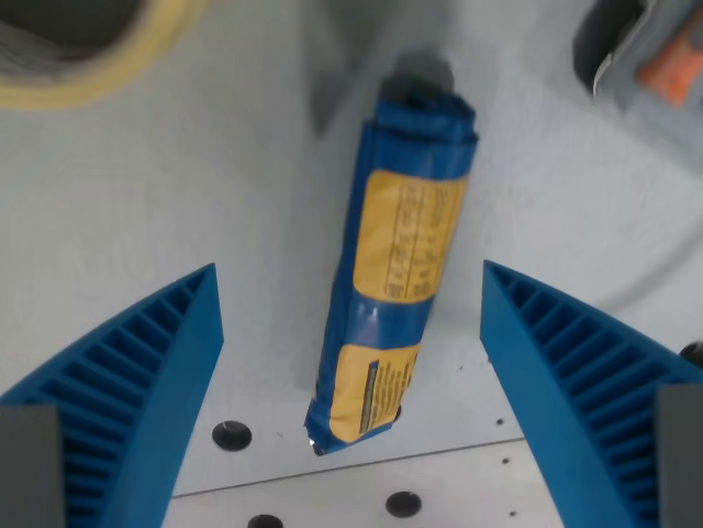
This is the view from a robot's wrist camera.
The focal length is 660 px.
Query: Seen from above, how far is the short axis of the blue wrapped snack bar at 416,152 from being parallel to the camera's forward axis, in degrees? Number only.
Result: 79
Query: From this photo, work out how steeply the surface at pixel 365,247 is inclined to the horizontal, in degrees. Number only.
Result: 32
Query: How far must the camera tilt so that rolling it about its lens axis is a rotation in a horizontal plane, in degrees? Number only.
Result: 28
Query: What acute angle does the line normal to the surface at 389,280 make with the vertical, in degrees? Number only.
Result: 9
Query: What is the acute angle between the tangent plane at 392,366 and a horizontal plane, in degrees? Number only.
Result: 13
